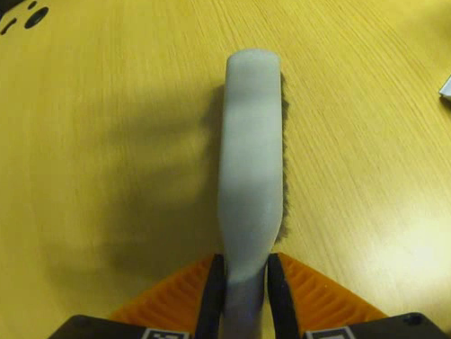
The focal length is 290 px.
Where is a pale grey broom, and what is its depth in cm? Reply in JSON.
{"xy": [249, 160], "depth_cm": 14.7}
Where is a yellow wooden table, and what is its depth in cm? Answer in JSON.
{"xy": [94, 142], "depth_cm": 25.0}
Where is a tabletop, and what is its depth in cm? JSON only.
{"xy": [36, 16], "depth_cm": 38.4}
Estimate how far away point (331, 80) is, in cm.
23.6
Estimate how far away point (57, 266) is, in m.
0.203
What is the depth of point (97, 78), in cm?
28.3
